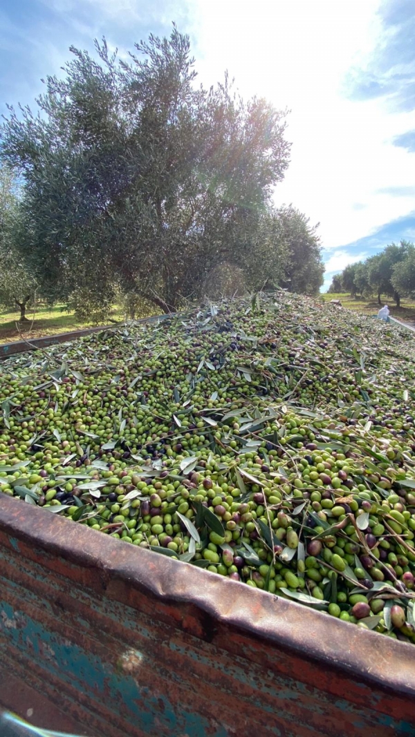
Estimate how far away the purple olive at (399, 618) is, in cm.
51.8
